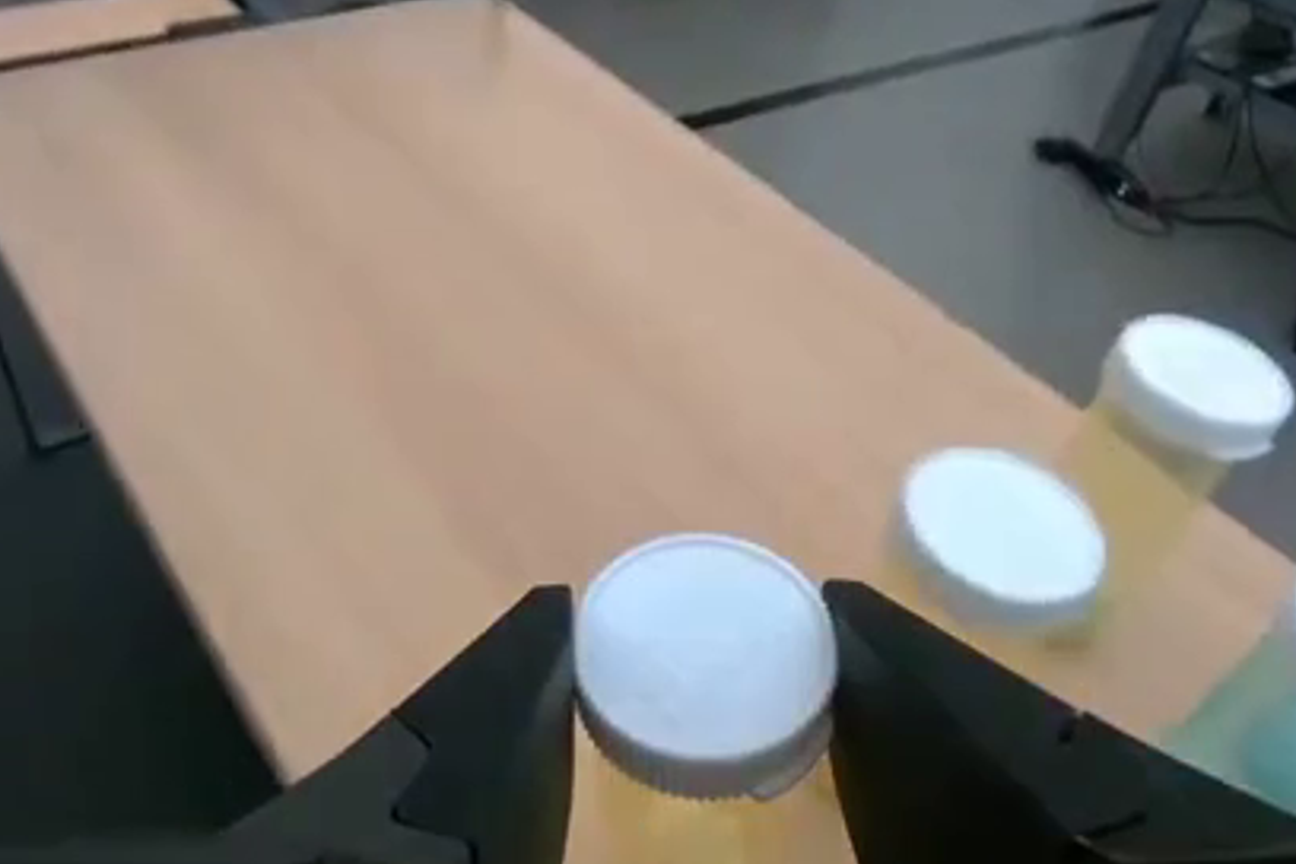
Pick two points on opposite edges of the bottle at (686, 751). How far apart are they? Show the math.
Actual size ≈ 2.1 cm
Endpoints: (598, 751), (824, 751)
Size in the image = 824 - 598 = 226 px
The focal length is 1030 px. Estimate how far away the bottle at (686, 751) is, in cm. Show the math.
Distance = focal length * actual size / size in the image = 1030 * 2.1 / 226 = 9.6 cm
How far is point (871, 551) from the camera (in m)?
0.208
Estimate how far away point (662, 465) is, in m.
0.219
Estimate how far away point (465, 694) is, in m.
0.078
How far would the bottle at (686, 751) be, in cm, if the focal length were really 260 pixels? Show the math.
Distance = focal length * actual size / size in the image = 260 * 2.1 / 226 = 2.4 cm
